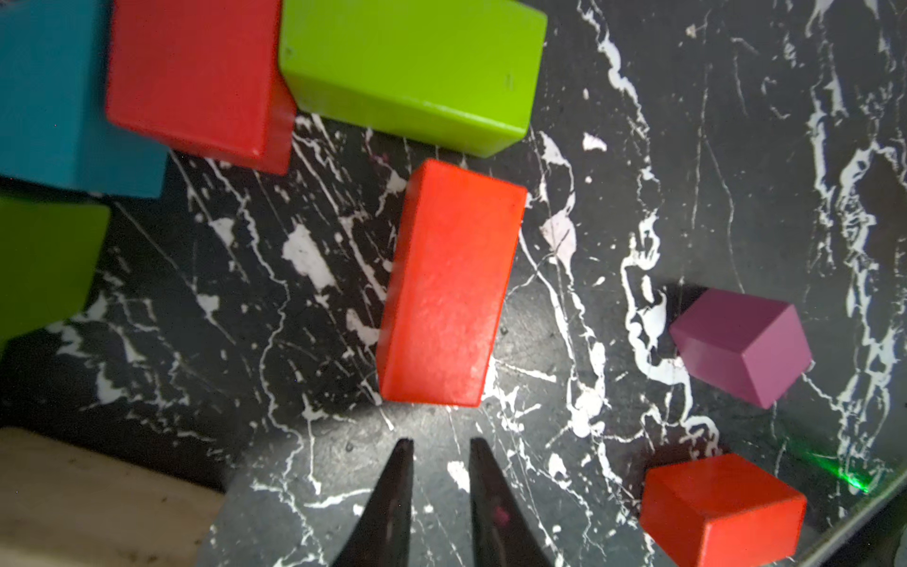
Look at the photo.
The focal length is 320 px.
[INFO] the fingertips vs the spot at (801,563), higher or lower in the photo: Higher
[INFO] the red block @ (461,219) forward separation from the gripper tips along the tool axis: 1.4 cm
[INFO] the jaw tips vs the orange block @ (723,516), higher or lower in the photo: Higher
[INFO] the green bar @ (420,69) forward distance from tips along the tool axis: 2.2 cm
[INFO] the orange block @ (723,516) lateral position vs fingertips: 11.3 cm right
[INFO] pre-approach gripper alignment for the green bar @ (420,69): 0.5 cm left and 9.5 cm up
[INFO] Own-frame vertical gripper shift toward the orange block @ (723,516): Down
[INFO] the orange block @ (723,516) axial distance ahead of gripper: 1.1 cm
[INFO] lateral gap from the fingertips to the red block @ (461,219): 0.4 cm right
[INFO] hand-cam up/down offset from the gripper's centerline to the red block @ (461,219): 6.5 cm up
